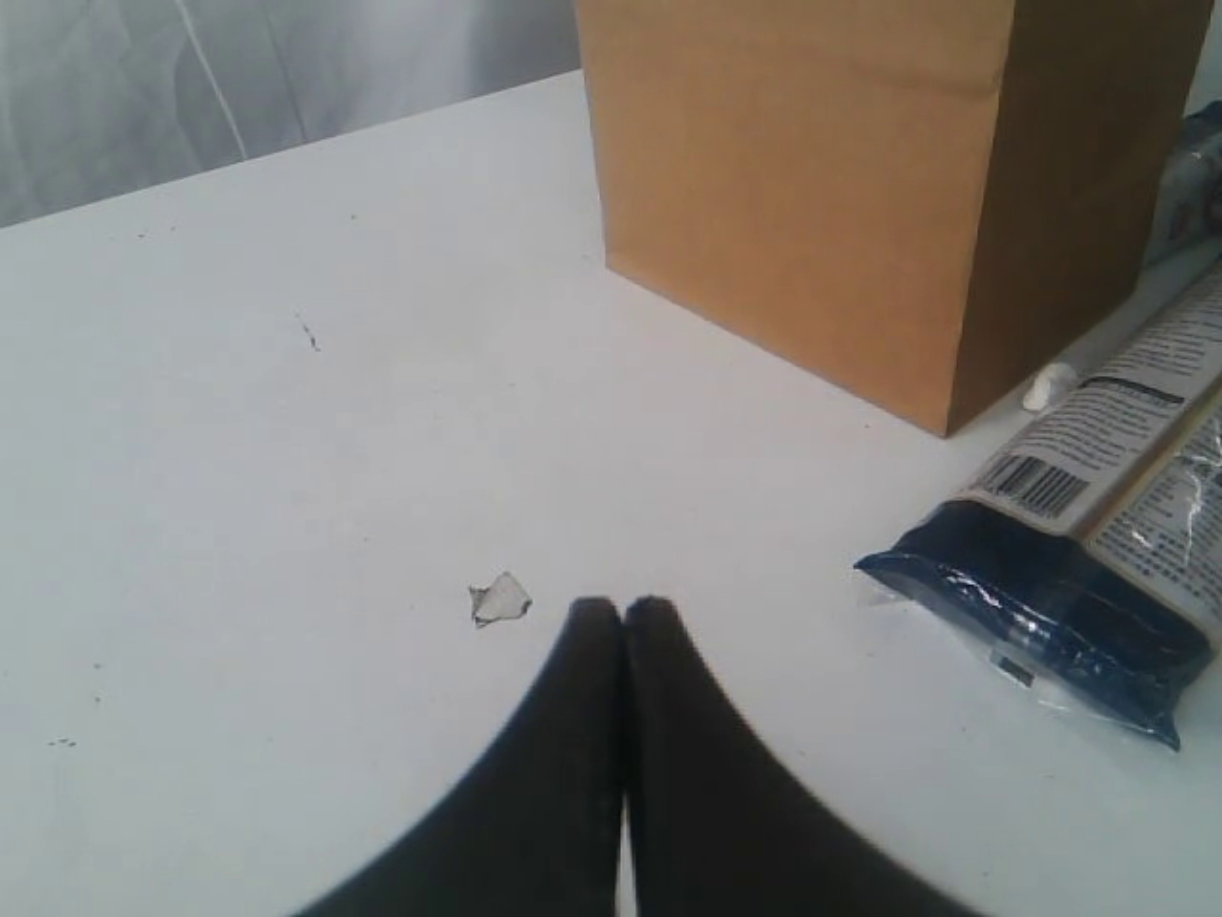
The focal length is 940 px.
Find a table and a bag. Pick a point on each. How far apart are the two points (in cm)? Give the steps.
Table: pixel (287, 478), depth ≈ 38.7 cm
Bag: pixel (862, 172), depth ≈ 32.4 cm
Offset across the image ≈ 24.4 cm
Depth offset = 38.7 - 32.4 = 6.3 cm
Total distance = sqrt(offset across the image^2 + depth offset^2) = sqrt(24.4^2 + 6.3^2) = 25.2 cm
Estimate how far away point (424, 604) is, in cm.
32.4
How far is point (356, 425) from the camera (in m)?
0.410
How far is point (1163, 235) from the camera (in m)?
0.421
